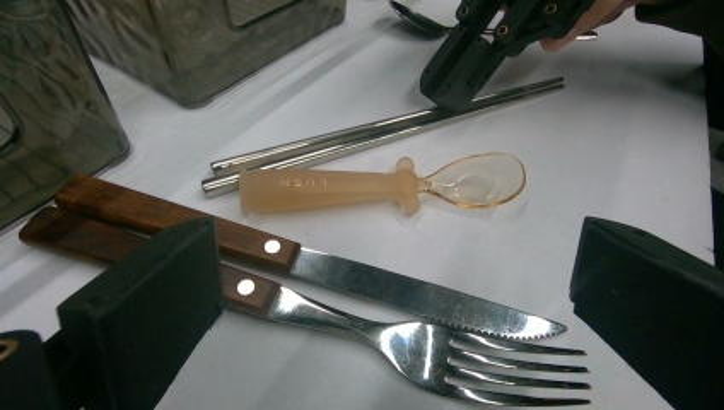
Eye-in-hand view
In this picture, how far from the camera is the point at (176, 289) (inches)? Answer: approx. 2.7 in
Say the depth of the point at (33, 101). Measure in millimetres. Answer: approx. 129 mm
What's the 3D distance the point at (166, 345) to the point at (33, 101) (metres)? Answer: approx. 0.118 m
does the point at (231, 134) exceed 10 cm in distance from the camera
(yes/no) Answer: yes
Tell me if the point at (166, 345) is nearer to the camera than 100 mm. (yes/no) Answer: yes
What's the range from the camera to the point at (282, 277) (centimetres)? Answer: approx. 14.2 cm
